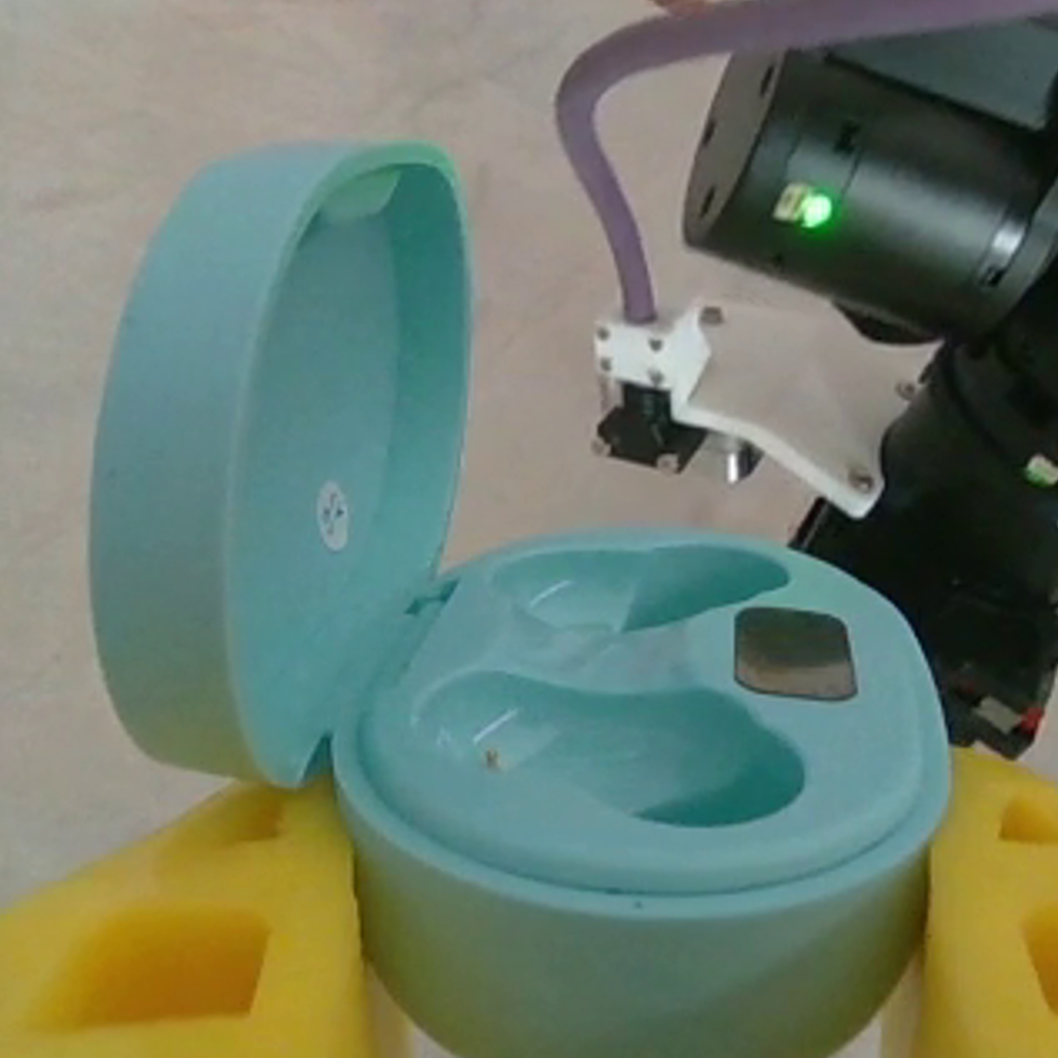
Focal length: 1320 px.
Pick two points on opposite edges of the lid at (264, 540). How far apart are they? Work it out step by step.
Actual size ≈ 3.7 cm
Opposite edges: (231, 776), (321, 145)
Size in pixels = √((321 − 231)² + (776 − 145)²) = 637 px
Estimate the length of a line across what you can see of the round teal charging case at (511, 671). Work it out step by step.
Actual size ≈ 5.7 cm
Opposite edges: (135, 292), (859, 1022)
Size in pixels = √((859 − 135)² + (1022 − 292)²) = 1028 px
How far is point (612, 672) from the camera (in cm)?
8.9
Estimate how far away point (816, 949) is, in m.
0.069
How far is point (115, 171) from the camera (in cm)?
50.0
